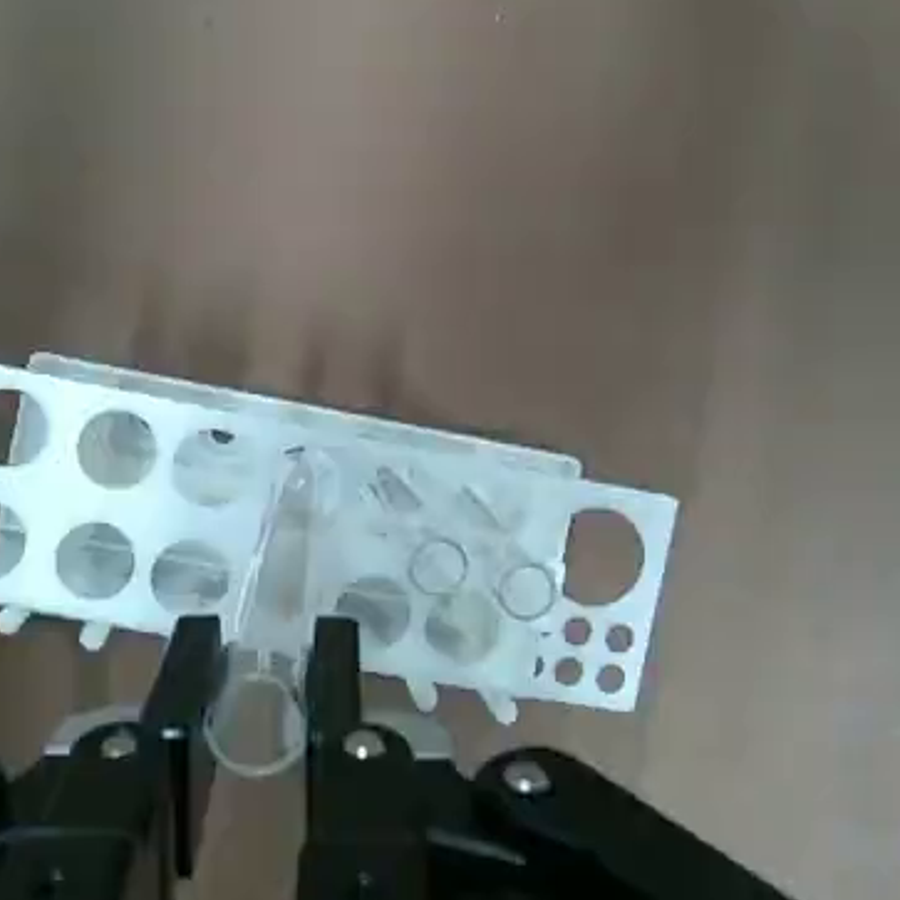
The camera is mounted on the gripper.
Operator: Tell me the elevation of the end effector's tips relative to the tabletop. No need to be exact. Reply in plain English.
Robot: The drop is 0.23 meters.
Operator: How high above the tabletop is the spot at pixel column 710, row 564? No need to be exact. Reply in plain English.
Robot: It's 0.00 meters up.
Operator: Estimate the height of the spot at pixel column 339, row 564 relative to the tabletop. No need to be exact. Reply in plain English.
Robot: Its height is 0.10 meters.
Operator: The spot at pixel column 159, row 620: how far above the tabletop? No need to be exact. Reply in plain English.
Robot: It's 0.10 meters up.
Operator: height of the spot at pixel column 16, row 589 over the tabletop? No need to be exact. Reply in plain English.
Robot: It's 0.10 meters up.
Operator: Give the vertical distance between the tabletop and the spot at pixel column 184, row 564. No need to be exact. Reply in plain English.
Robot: Its height is 0.09 meters.
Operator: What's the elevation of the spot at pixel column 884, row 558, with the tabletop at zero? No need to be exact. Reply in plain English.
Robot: Its height is 0.00 meters.
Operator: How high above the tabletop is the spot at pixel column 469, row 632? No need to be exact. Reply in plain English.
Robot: It's 0.09 meters up.
